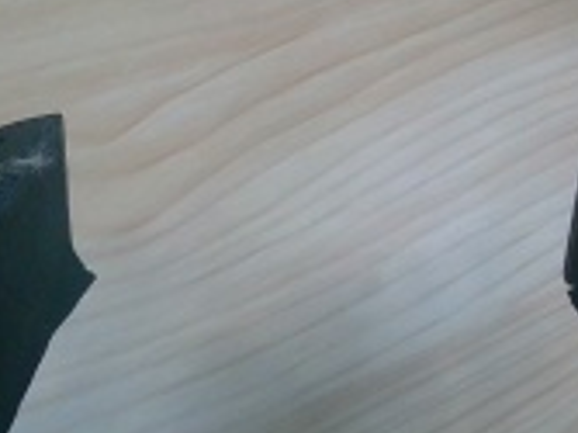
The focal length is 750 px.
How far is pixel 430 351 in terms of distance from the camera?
0.146 meters

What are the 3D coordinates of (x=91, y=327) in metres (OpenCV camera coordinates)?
(-0.037, 0.021, 0.143)

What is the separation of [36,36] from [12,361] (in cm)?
12.5

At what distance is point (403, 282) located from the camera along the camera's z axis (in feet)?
0.506

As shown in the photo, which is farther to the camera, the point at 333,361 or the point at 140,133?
the point at 140,133

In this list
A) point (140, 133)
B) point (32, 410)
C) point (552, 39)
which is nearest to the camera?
point (32, 410)

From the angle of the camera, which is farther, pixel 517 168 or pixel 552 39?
pixel 552 39

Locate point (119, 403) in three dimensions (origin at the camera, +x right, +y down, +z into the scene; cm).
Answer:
(-3.0, 3.3, 13.6)

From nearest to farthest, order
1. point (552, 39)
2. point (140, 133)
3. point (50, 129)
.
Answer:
point (50, 129), point (140, 133), point (552, 39)

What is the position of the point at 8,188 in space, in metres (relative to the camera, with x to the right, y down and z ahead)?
(-0.031, -0.003, 0.081)

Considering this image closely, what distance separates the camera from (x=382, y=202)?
0.165 meters

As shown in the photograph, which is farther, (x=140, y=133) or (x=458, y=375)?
(x=140, y=133)

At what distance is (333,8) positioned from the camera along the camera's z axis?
0.201 metres

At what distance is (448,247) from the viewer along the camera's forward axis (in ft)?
0.524

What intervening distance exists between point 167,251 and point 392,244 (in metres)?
0.047

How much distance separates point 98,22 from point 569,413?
0.463 feet

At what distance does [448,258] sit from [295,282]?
3.2 centimetres

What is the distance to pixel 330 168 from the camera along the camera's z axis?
16.9cm

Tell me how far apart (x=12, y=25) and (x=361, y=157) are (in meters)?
0.096

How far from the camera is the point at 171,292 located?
0.149 metres

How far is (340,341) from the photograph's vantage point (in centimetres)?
14.6

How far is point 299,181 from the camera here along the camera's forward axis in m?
0.167

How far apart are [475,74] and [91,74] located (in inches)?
3.79
